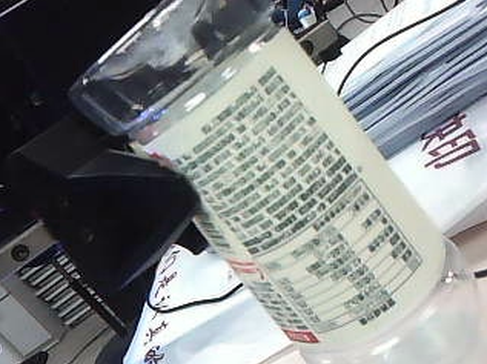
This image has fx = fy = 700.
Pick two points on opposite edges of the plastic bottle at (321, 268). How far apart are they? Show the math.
Actual size ≈ 5.3 cm
Endpoints: (271, 314), (407, 192)
Apparent size = √((407 - 271)² + (314 - 192)²) = 183 px
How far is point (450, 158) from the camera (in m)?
0.427
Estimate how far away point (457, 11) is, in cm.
47.9
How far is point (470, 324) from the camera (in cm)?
20.6
